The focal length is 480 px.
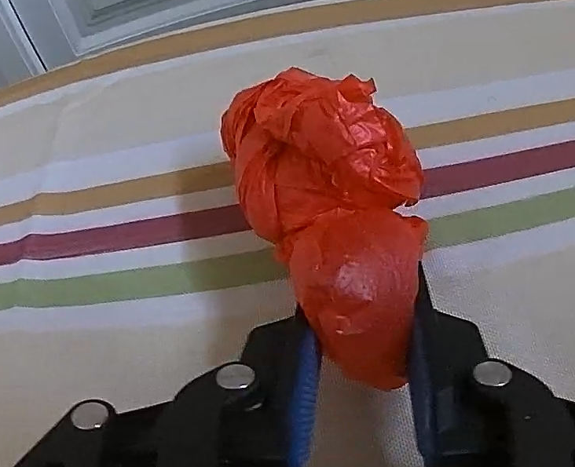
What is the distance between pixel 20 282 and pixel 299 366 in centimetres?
12.6

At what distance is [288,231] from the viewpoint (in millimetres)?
115

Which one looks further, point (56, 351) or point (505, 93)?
point (505, 93)

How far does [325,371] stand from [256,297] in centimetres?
3.1

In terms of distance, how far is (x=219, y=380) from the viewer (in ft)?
0.277

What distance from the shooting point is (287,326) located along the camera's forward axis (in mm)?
102

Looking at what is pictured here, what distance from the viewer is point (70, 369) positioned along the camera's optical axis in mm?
140

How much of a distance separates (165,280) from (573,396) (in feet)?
0.408

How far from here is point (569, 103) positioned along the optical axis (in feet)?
0.517

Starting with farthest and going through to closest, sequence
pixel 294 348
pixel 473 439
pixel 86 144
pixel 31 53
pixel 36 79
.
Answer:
pixel 31 53 > pixel 36 79 > pixel 86 144 > pixel 294 348 > pixel 473 439

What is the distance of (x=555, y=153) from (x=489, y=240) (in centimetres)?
4.5

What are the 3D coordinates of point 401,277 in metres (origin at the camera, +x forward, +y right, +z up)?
(0.102, 0.024, -0.010)

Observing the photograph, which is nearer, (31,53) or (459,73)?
(459,73)

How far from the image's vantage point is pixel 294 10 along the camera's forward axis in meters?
0.225

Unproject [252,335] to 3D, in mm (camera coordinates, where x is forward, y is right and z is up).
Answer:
(101, -8, -22)

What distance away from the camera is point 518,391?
73mm

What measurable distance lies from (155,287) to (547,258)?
0.121 m

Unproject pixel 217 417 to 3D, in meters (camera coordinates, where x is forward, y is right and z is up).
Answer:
(0.075, -0.012, -0.030)

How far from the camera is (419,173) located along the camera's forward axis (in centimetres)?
11.6

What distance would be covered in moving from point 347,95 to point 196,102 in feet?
0.338

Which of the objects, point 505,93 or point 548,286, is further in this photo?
point 505,93

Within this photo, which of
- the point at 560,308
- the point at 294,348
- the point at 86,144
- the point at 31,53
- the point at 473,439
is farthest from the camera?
the point at 31,53

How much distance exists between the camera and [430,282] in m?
0.133
